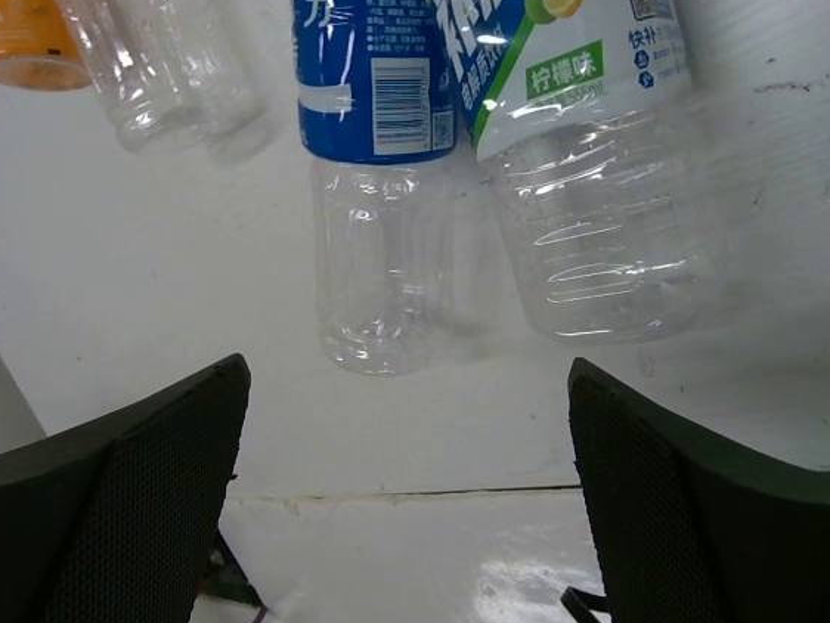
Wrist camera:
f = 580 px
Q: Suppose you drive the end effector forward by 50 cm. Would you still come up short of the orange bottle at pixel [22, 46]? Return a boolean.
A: False
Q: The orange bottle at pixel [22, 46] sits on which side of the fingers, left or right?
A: Left.
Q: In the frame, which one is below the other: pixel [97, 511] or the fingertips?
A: Pixel [97, 511].
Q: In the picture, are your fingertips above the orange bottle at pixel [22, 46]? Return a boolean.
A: False.
